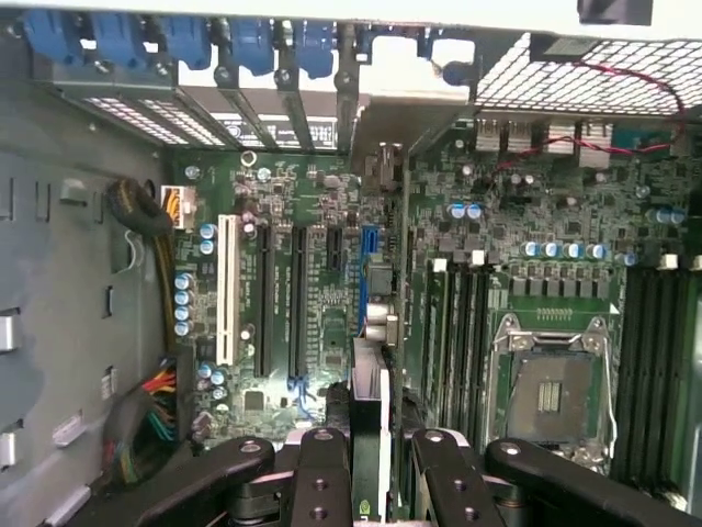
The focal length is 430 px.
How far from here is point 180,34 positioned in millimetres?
130

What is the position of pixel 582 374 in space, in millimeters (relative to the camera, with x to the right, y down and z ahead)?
(144, 66, 266)

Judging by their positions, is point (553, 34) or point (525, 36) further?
point (525, 36)

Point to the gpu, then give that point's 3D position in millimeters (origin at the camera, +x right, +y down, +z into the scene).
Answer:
(371, 385), at (7, 36, 134)

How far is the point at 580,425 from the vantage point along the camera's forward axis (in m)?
0.27

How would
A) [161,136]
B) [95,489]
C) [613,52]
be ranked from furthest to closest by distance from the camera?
[161,136], [95,489], [613,52]

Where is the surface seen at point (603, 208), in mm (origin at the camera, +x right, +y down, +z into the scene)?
(155, -37, 261)

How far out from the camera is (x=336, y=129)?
20.0 cm

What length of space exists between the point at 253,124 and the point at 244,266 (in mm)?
91

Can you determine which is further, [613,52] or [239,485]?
[613,52]

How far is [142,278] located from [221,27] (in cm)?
14.5

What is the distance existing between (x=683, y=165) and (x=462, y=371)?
0.18m

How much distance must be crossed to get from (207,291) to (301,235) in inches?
2.59

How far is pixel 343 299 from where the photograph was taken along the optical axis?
10.24 inches

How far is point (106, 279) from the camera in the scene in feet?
0.65

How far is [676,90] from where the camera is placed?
0.603 ft

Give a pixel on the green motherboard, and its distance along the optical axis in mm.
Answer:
(319, 286), 259 mm

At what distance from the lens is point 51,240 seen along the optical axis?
158 mm

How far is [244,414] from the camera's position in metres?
0.26
